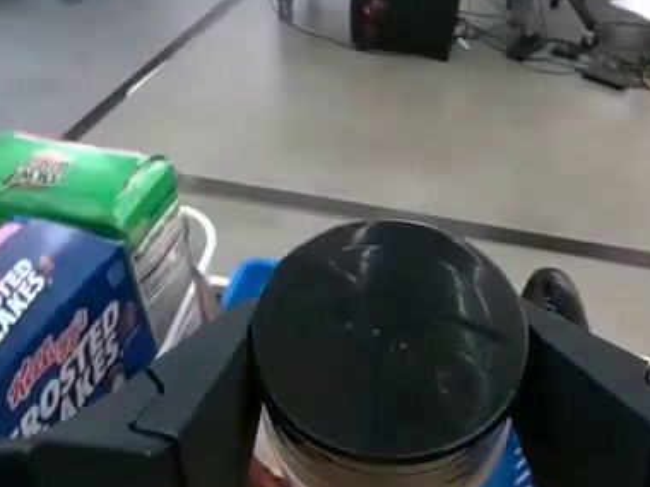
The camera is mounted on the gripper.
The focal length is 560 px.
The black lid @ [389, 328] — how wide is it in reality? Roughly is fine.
0.04 metres or so.

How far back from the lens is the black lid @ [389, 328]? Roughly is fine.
I'd estimate 0.09 metres.

